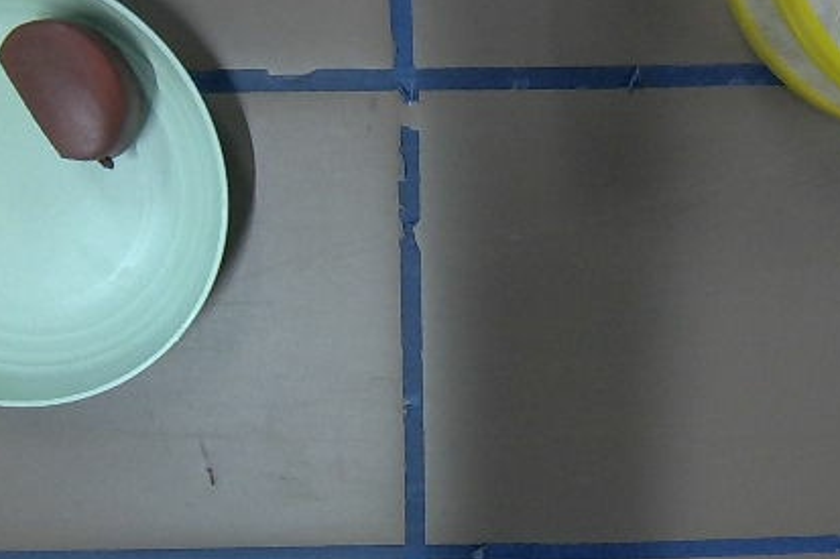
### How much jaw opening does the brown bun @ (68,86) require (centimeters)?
Best guess: 4.4 cm.

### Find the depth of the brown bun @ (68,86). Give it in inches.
15.4 in.

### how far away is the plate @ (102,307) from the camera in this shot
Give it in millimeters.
Approximately 450 mm.

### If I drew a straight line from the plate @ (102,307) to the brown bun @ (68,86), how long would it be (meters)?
About 0.110 m, straight-line.

